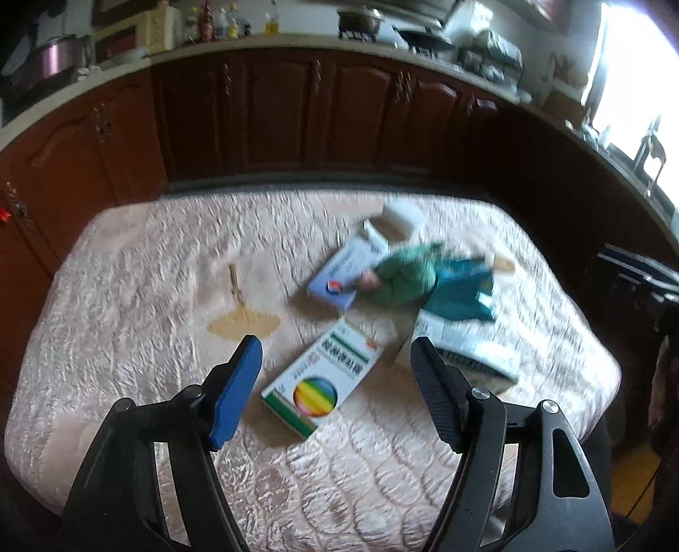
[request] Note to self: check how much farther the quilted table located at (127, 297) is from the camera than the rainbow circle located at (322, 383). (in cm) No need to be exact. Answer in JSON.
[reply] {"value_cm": 4}
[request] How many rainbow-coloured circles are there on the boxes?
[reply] Just one.
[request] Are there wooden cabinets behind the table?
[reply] Yes, there are.
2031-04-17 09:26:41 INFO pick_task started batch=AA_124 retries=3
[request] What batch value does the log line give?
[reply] The log line gives the batch as AA_124.
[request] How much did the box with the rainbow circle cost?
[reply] I can't tell its price from the photo.
